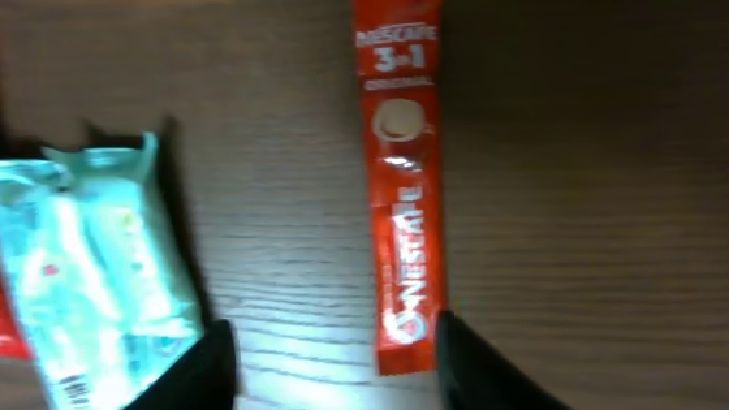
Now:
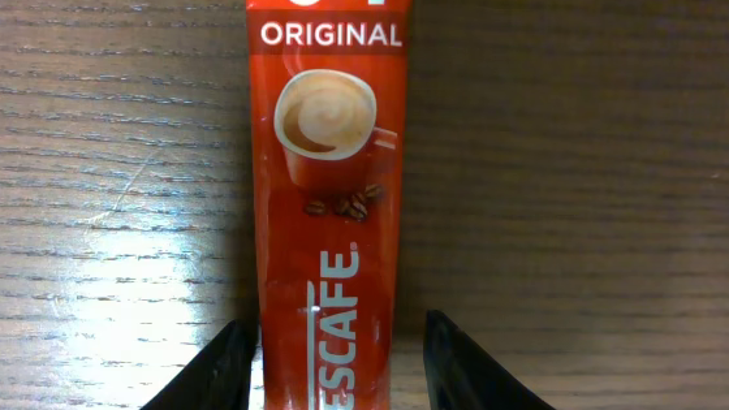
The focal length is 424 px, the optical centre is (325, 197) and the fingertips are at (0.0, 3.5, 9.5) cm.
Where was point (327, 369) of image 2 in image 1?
[408, 250]
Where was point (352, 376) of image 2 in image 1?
[422, 255]
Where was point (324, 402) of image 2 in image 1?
[406, 271]
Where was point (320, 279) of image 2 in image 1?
[401, 201]
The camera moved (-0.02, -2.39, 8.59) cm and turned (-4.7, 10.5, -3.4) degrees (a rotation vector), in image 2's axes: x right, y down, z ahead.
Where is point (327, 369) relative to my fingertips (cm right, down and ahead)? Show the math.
Match in image 1: (408, 250)
Lens distortion: small
With the camera's turn undone = (408, 250) rotated by (4.7, -10.5, 3.4) degrees = (327, 217)
Disparity in y = 217 - 369 = -152 px
Pixels from centre = 217 - 197 = 20 px
Depth = (focal length · move down - pixels from centre · move ahead) / disparity = (424 · (-2.39) - 20 · 8.59) / (-152) = (-1013.36 - 171.8) / (-152) = -1185.16 / (-152) = 7.8 cm
Right of the camera = (x - centre x) · depth / focal length = (327 - 325) · 7.8 / 424 = 0.0 cm
Down from the camera = (y - centre y) · depth / focal length = (369 - 197) · 7.8 / 424 = 3.2 cm
Offset = (right, down, depth) - fingertips = (0.0, 3.2, 7.8) - (0.0, 3.5, 9.5) = (0.0, -0.3, -1.7) cm
Between the fingers? yes
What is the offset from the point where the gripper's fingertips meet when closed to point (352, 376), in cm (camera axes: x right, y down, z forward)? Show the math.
Match in image 1: (422, 255)
Lens distortion: small
With the camera's turn undone = (422, 255) rotated by (4.7, -10.5, 3.4) degrees = (340, 222)
Disparity in y = 222 - 376 = -154 px
Pixels from centre = 222 - 197 = 25 px
Depth = (focal length · move down - pixels from centre · move ahead) / disparity = (424 · (-2.39) - 25 · 8.59) / (-154) = (-1013.36 - 214.75) / (-154) = -1228.11 / (-154) = 8.0 cm
Right of the camera = (x - centre x) · depth / focal length = (352 - 325) · 8.0 / 424 = 0.5 cm
Down from the camera = (y - centre y) · depth / focal length = (376 - 197) · 8.0 / 424 = 3.4 cm
Offset = (right, down, depth) - fingertips = (0.5, 3.4, 8.0) - (0.0, 3.5, 9.5) = (0.5, -0.1, -1.5) cm
Between the fingers? yes
